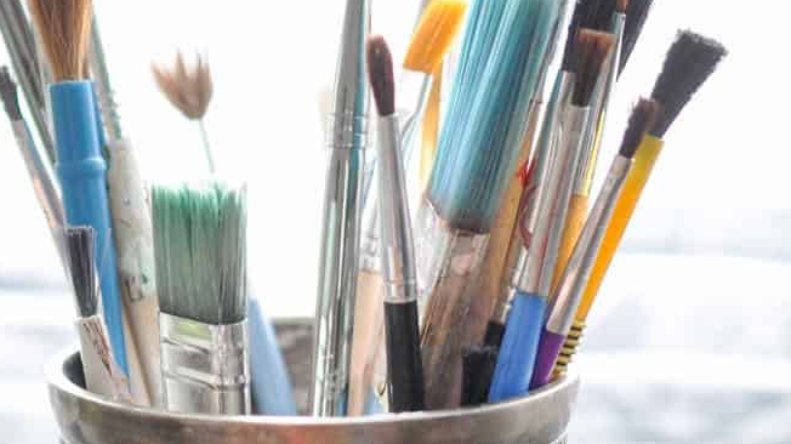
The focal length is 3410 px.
Q: the paintbrush with green bristles @ column 203, row 297, width
Reply in plain English.
A: Somewhere near 0.018 meters.
Q: In the actual world, the paintbrush with green bristles @ column 203, row 297 is how far from the fine tip paintbrush @ column 118, row 143? Reply in plain English.
A: I get 0.039 meters.
